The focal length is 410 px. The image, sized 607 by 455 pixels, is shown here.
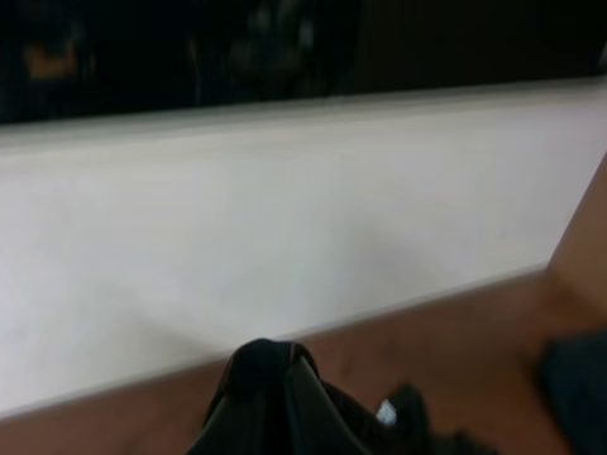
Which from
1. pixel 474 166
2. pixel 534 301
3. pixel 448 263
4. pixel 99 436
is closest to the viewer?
pixel 99 436

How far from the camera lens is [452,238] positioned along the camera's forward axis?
0.73 meters

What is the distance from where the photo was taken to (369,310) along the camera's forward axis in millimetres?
738

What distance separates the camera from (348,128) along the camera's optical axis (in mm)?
522

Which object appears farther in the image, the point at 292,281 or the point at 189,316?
the point at 292,281

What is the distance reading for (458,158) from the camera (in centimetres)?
63.2

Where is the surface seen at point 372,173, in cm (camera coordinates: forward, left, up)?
(57.5, -9.4, 7.4)

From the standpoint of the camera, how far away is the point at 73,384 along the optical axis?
1.789ft

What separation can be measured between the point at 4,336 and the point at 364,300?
52.8 centimetres

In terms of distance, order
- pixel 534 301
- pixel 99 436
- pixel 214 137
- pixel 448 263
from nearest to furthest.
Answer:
pixel 214 137
pixel 99 436
pixel 448 263
pixel 534 301

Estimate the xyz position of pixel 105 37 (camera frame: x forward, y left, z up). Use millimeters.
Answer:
(397, 199, 191)

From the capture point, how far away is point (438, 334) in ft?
2.43

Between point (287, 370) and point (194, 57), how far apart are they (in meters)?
0.44

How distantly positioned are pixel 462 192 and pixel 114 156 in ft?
1.71

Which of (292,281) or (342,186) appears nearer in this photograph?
(342,186)

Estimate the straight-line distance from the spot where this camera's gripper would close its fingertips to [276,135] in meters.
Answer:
0.41

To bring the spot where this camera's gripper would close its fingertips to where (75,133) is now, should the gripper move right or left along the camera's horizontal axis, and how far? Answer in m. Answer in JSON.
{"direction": "left", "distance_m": 0.228}

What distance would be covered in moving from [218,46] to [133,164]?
0.16m

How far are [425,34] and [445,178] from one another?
0.690ft

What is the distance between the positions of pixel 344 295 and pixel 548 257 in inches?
19.81

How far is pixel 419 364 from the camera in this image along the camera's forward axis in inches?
26.74

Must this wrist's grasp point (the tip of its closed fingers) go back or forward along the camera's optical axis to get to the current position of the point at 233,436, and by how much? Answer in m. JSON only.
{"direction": "back", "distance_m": 0.037}

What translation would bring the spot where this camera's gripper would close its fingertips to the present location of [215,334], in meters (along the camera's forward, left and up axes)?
(0.514, 0.125, -0.126)

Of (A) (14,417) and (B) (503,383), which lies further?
(B) (503,383)

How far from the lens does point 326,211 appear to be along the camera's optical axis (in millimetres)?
576

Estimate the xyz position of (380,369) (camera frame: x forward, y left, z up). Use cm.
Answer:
(66.4, -12.1, -22.7)

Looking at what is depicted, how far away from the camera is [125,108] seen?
43.6 cm
